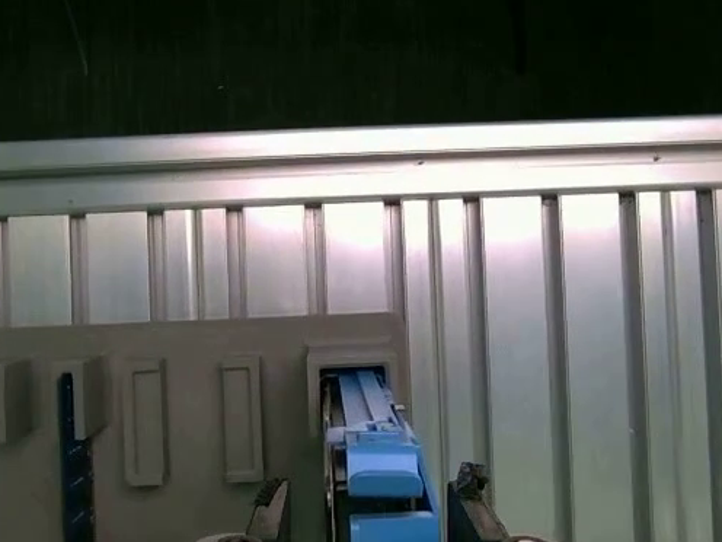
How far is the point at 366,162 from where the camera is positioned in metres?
0.29

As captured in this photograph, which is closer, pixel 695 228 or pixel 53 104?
pixel 695 228

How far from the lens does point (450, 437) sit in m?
0.29

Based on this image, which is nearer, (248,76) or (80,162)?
(80,162)

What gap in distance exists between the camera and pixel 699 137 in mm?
296

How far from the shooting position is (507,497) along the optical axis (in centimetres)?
29.3

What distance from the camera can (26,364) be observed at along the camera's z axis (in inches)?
10.53

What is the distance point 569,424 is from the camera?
0.29 m

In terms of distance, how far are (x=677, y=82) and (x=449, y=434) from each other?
1088 millimetres

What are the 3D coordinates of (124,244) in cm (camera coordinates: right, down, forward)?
(-11.8, -1.3, 28.2)

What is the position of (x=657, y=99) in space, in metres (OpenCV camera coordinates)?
(0.563, -0.326, 1.107)

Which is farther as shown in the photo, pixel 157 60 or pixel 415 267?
pixel 157 60

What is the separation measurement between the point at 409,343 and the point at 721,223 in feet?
0.56

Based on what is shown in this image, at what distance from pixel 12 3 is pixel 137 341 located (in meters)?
1.10

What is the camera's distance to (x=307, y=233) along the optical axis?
28.9 cm

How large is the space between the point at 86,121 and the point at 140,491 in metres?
0.96

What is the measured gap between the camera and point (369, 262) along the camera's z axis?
11.38 inches
